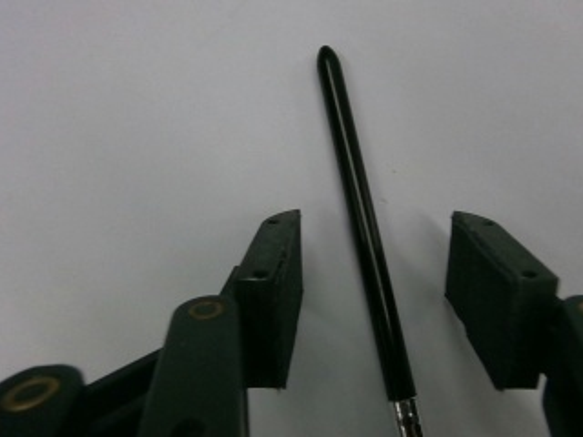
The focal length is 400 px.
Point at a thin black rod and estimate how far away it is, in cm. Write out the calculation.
Position in the image: (388, 339)
Opposite edges: (323, 48), (403, 400)
Size in the image = sqrt((403 - 323)^2 + (400 - 48)^2) = 361 px
Actual size ≈ 10.3 cm
Distance from the camera = focal length * actual size / size in the image = 400 * 10.3 / 361 = 11.4 cm
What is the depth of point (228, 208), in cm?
11.4
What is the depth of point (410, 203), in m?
0.116
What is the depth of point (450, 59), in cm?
12.7
